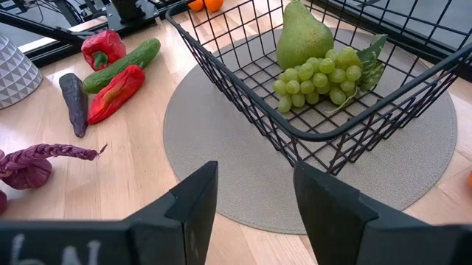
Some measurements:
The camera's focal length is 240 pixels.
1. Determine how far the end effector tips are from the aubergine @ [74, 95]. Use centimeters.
Around 41.4 centimeters.
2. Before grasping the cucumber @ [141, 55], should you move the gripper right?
No.
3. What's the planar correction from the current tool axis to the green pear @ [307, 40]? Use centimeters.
7.2 centimeters right, 6.0 centimeters up.
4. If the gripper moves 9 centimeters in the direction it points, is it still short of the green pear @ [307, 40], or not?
Yes.
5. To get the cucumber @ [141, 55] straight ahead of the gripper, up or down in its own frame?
Up.
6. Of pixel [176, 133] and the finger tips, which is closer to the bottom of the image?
The finger tips.
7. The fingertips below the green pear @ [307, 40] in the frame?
Yes.
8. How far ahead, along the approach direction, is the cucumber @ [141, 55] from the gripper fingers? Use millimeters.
Around 367 millimeters.
